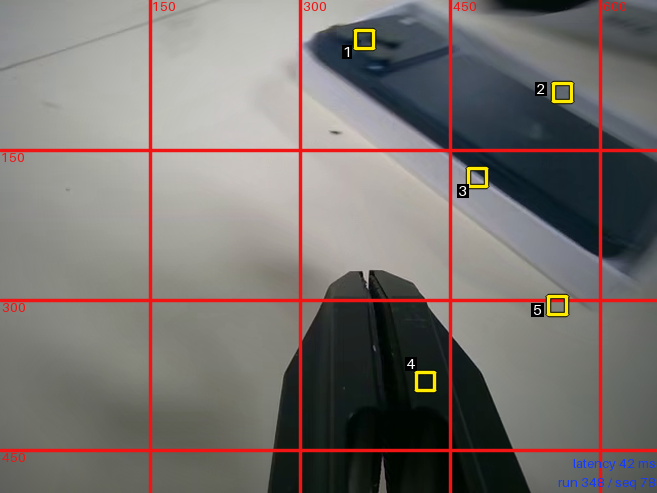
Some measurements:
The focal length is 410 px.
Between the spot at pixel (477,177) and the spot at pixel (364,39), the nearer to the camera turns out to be the spot at pixel (477,177).
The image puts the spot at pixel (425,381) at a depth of 6.1 centimetres.
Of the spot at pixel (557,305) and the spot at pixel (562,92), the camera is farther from the spot at pixel (562,92).
